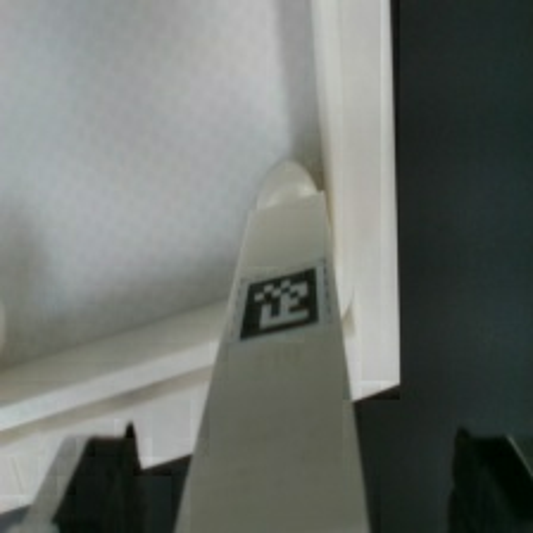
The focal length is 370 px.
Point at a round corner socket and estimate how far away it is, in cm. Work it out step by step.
Location: (286, 182)
Endpoints: (262, 189), (308, 175)
Size in the image = sqrt((308 - 262)^2 + (189 - 175)^2) = 48 px
True size: about 2.2 cm
Distance = focal length * true size / size in the image = 370 * 2.2 / 48 = 17.0 cm
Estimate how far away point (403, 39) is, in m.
0.18
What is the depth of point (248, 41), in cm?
17.5
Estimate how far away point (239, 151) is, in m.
0.18
